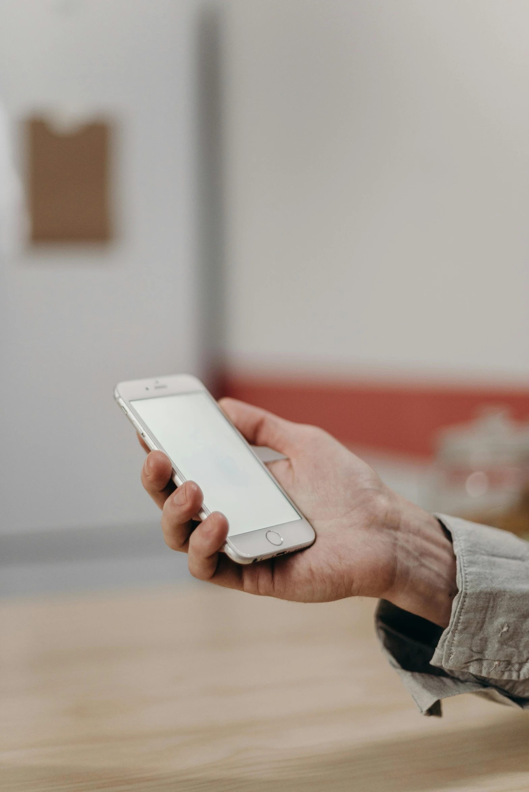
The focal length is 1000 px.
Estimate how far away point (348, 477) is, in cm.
55.0
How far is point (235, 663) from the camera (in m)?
0.60
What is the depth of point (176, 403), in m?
0.59
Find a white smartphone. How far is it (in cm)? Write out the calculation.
Position in the image: (215, 466)
Endpoints: (141, 380), (291, 551)
Apparent span = √((291 − 141)² + (551 − 380)²) = 227 px
Actual span ≈ 12.6 cm
Depth = focal length × actual span / apparent span = 1000 × 12.6 / 227 = 55.5 cm
